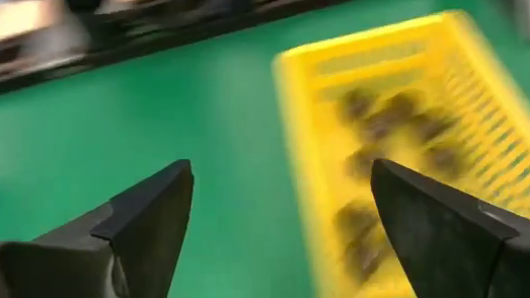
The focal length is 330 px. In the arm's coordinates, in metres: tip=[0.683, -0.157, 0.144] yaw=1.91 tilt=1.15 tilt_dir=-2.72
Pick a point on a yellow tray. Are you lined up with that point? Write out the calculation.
Yellow tray: pixel (410, 136)
Going straight down, the gripper lands at: (304, 287)
Error right in the image ≈ 0.082 m
Error up in the image ≈ 0.082 m
Image right, in the arm's axes = (cos(yaw), sin(yaw)) = (cos(1.91), sin(1.91)) = (-0.333, 0.943)
Image up, in the arm's axes = (-sin(yaw), cos(yaw)) = (-0.943, -0.333)
Move = error right × image right + error up × image up = 0.082 × (-0.333, 0.943) + 0.082 × (-0.943, -0.333) = (-0.105, 0.050) m
Goal = tip + move = (0.683, -0.157) + (-0.105, 0.050) = (0.578, -0.107) m
Length of the move = √((-0.105)² + 0.050²) = 0.116 m
Lined up (within 0.02 m)? 0.116 ≥ 0.02, so no
